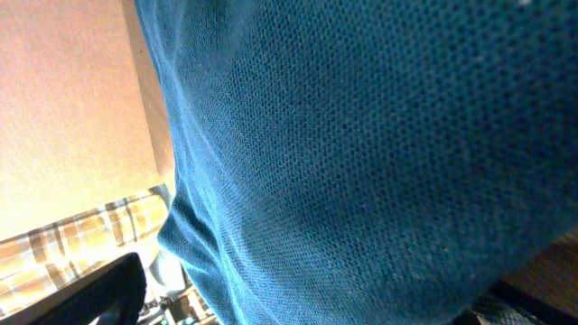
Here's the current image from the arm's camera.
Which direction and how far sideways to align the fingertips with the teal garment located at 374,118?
Right by 1.9 centimeters
